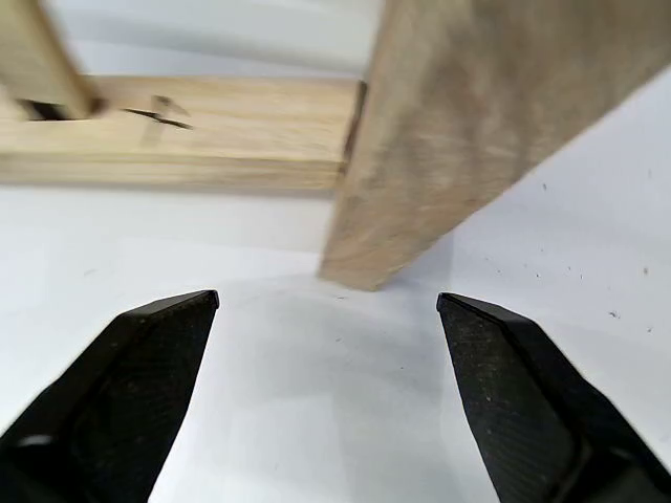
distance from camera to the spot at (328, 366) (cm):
11.4
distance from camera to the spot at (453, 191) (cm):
6.7
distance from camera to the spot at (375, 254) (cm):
9.5
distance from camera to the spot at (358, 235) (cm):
8.8
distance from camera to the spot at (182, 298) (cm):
8.6
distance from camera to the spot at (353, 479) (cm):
10.3
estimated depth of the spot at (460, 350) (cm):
8.4
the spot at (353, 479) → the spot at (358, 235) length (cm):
7.9
